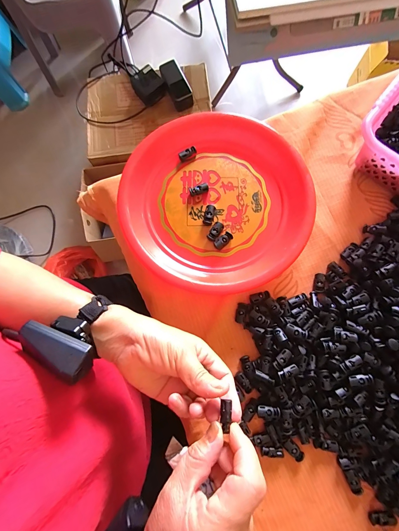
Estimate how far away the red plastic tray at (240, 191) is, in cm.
36.0
